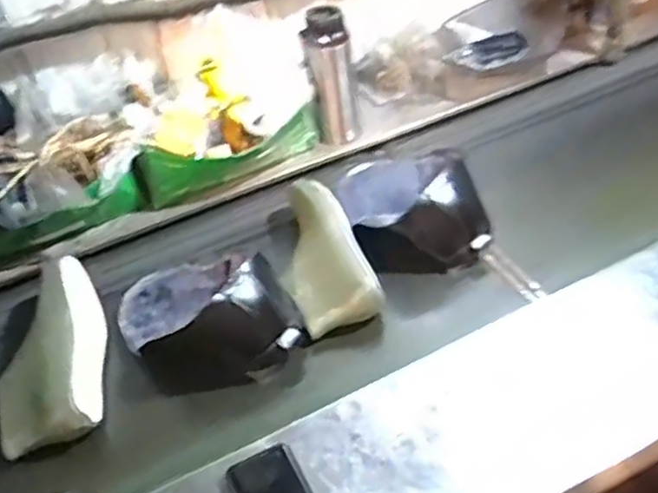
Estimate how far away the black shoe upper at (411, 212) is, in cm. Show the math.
Edges: (342, 208), (485, 208)
Actual size ~ 22.7 cm
Apparent size = 485 - 342 = 143 px
Focal length ~ 670 px
Depth = focal length * actual size / apparent size = 670 * 22.7 / 143 = 106.4 cm
